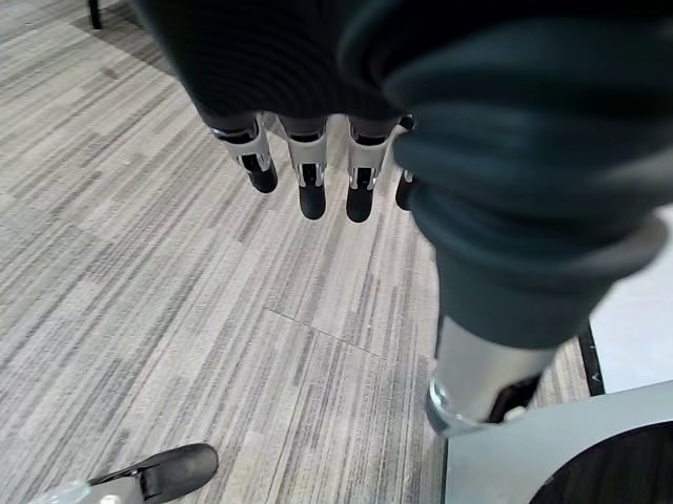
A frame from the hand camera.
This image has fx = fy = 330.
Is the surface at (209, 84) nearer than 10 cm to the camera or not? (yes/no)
yes
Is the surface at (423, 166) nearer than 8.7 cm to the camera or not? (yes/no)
yes
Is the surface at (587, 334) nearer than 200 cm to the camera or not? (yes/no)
yes
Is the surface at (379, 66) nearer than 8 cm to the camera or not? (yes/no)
yes
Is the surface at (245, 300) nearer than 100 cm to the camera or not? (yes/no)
yes
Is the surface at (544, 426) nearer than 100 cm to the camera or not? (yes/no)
yes
